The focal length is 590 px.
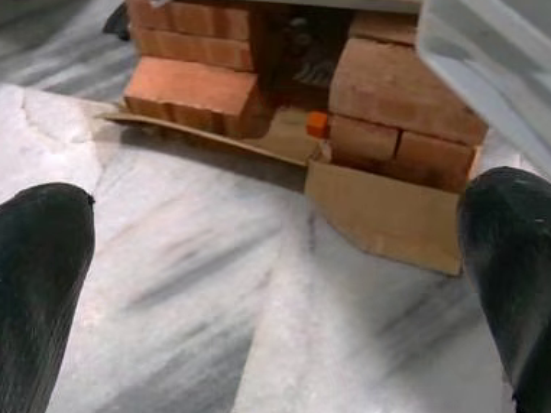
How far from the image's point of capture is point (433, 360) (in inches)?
29.55

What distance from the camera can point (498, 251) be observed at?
9.0 cm

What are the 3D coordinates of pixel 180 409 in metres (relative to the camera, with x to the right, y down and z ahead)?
(-0.121, 0.255, 0.747)

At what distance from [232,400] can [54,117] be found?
54.3 cm

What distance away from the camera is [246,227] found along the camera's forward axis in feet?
2.789

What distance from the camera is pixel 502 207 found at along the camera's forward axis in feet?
0.294

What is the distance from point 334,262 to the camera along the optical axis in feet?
2.684

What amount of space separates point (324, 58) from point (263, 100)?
0.130 metres

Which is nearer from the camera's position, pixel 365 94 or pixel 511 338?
pixel 511 338

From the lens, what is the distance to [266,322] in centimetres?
78.8

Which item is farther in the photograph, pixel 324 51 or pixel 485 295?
pixel 324 51

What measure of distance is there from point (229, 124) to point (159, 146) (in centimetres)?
13.0

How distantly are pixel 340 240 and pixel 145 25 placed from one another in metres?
0.425

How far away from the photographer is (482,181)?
0.098 meters

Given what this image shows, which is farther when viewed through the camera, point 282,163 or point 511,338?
point 282,163

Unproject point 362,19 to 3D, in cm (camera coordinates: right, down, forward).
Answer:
(11.3, -24.4, 76.5)

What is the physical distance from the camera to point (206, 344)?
781 mm

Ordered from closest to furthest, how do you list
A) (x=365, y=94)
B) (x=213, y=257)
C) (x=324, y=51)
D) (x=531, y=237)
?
(x=531, y=237), (x=365, y=94), (x=213, y=257), (x=324, y=51)

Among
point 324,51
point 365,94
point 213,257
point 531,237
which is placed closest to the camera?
point 531,237

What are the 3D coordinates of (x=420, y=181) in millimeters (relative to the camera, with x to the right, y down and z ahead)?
(196, -35, 817)

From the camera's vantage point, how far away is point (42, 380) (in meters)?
0.077

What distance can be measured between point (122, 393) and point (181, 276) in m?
0.171

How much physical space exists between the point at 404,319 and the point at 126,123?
0.495 metres
